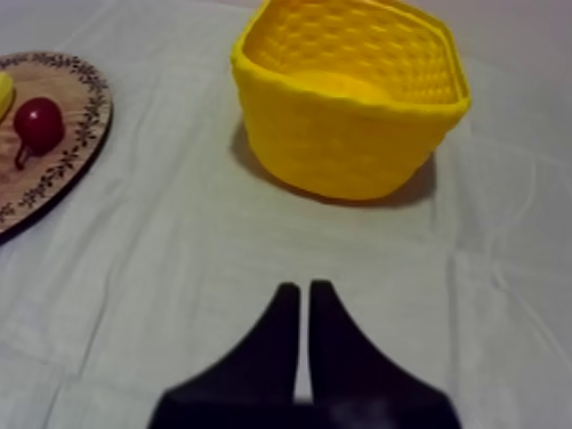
[request] the camera and the surface at (x=19, y=388) less than 100 mm apart? Return a boolean.
[reply] false
[request] the camera and the surface at (x=164, y=323) less than 600 mm apart? Return a boolean.
[reply] true
[request] the camera and the surface at (x=413, y=195) less than 900 mm apart? Return a boolean.
[reply] true
[request] the camera and the surface at (x=522, y=25) less than 400 mm apart? Return a boolean.
[reply] false
[request] the camera and the surface at (x=129, y=321) less than 440 mm apart? Return a boolean.
[reply] true
